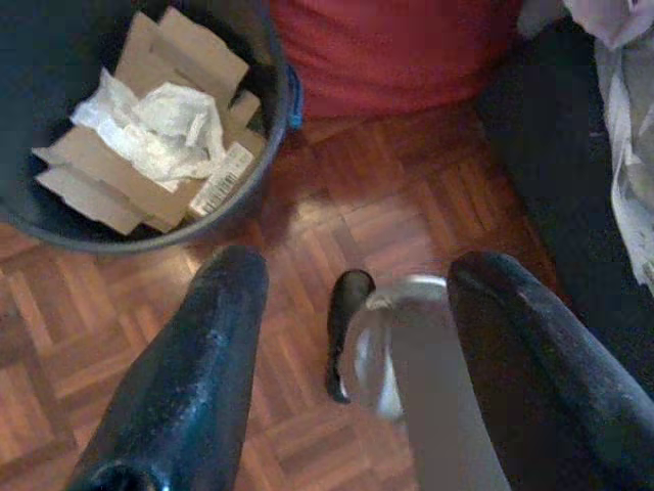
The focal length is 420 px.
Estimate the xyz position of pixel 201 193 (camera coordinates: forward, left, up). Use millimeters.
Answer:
(451, 137, 57)

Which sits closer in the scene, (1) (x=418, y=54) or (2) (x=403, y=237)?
(1) (x=418, y=54)

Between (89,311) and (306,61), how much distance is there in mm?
485

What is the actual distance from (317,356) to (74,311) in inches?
14.87

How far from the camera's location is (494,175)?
67.9 centimetres

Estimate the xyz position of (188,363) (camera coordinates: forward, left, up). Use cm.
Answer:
(6.0, 2.0, -1.7)

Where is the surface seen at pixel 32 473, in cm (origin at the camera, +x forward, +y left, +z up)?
(60.4, 43.2, -33.4)

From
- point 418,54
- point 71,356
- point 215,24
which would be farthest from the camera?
point 71,356

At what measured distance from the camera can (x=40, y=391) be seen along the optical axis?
61.4 centimetres

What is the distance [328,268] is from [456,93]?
329 mm

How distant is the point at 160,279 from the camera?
25.00 inches

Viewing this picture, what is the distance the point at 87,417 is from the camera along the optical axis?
614mm

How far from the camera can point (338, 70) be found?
19.99 inches

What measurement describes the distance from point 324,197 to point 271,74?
278mm

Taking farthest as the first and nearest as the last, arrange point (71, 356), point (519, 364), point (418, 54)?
point (71, 356)
point (418, 54)
point (519, 364)

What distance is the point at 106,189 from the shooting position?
45.0 centimetres

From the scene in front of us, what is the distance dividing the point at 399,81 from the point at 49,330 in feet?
2.06

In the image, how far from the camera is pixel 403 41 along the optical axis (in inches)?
19.13

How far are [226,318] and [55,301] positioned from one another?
688mm

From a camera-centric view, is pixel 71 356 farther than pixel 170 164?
Yes

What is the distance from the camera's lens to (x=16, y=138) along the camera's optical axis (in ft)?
1.35

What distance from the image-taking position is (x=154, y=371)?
0.194 feet

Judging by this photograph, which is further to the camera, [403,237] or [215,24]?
[403,237]
